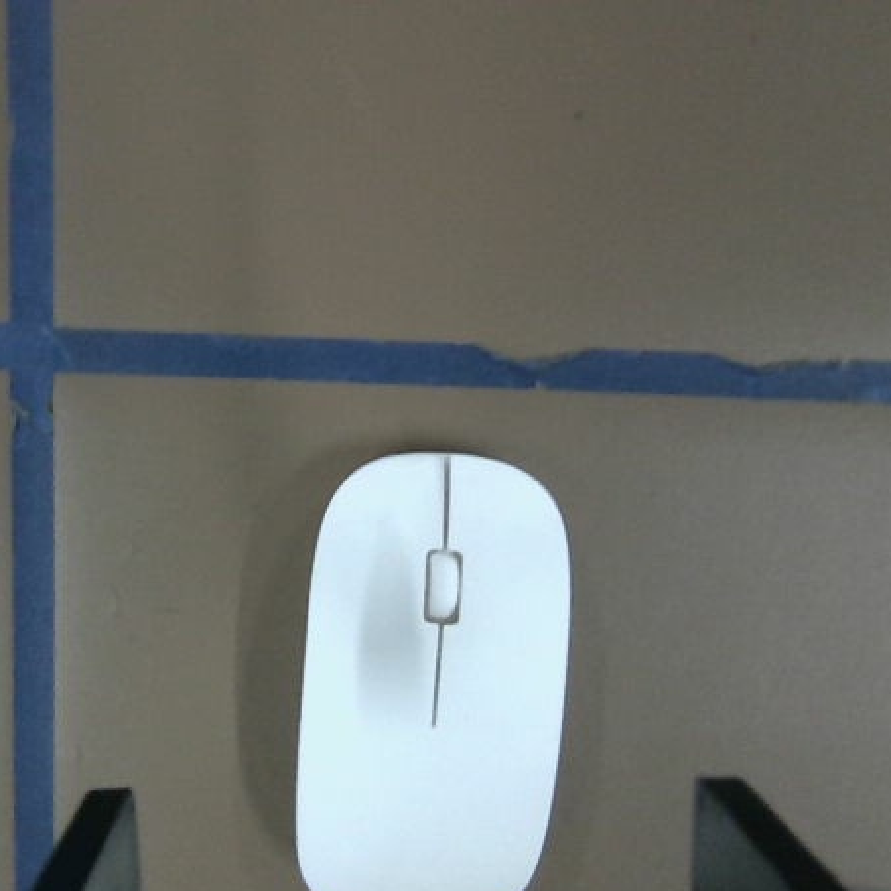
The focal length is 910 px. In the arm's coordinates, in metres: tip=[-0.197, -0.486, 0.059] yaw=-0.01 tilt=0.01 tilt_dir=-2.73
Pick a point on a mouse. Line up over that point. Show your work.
Mouse: pixel (432, 679)
Going straight down, the gripper lands at: (398, 725)
Gap right in the picture ≈ 0.008 m
Gap up in the picture ≈ 0.011 m
Picture right, in the arm's axes = (cos(yaw), sin(yaw)) = (cos(-0.01), sin(-0.01)) = (1.000, -0.010)
Picture up, in the arm's axes = (-sin(yaw), cos(yaw)) = (0.010, 1.000)
Move = gap right · picture right + gap up · picture up = 0.008 · (1.000, -0.010) + 0.011 · (0.010, 1.000) = (0.008, 0.011) m
New position = tip + move = (-0.197, -0.486) + (0.008, 0.011) = (-0.189, -0.475) m
Distance to move = √(0.008² + 0.011²) = 0.014 m
Lined up before moving (within 0.02 m)? 0.014 < 0.02, so yes
